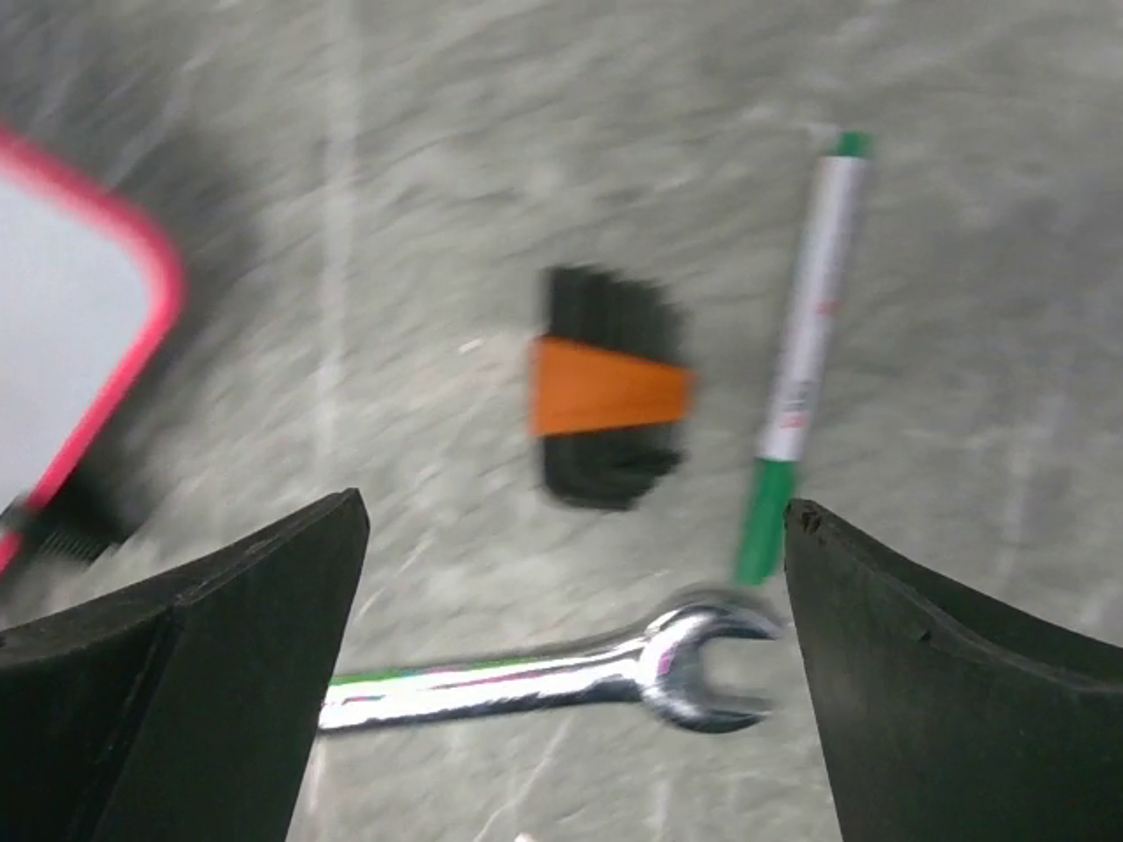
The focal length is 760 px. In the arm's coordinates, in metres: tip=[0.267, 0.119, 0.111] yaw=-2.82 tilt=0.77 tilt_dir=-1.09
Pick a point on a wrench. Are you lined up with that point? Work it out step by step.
Wrench: pixel (637, 665)
Going straight down, the gripper lands at: (626, 442)
Offset right in the picture ≈ 0.003 m
Offset up in the picture ≈ -0.077 m
Picture right, in the arm's axes = (cos(yaw), sin(yaw)) = (cos(-2.82), sin(-2.82)) = (-0.949, -0.316)
Picture up, in the arm's axes = (-sin(yaw), cos(yaw)) = (0.316, -0.949)
Move = offset right × picture right + offset up × picture up = 0.003 × (-0.949, -0.316) + (-0.077) × (0.316, -0.949) = (-0.027, 0.072) m
Target = tip + move = (0.267, 0.119) + (-0.027, 0.072) = (0.240, 0.191) m
Length of the move = √((-0.027)² + 0.072²) = 0.077 m
Lined up (within 0.02 m)? 0.077 ≥ 0.02, so no
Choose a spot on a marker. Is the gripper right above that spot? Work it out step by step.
Marker: pixel (844, 162)
Going straight down, the gripper lands at: (626, 442)
Offset right in the picture ≈ 0.065 m
Offset up in the picture ≈ 0.086 m
Picture right, in the arm's axes = (cos(yaw), sin(yaw)) = (cos(-2.82), sin(-2.82)) = (-0.949, -0.316)
Picture up, in the arm's axes = (-sin(yaw), cos(yaw)) = (0.316, -0.949)
Move = offset right × picture right + offset up × picture up = 0.065 × (-0.949, -0.316) + 0.086 × (0.316, -0.949) = (-0.035, -0.102) m
Target = tip + move = (0.267, 0.119) + (-0.035, -0.102) = (0.232, 0.017) m
Length of the move = √((-0.035)² + (-0.102)²) = 0.108 m
Lined up (within 0.02 m)? 0.108 ≥ 0.02, so no
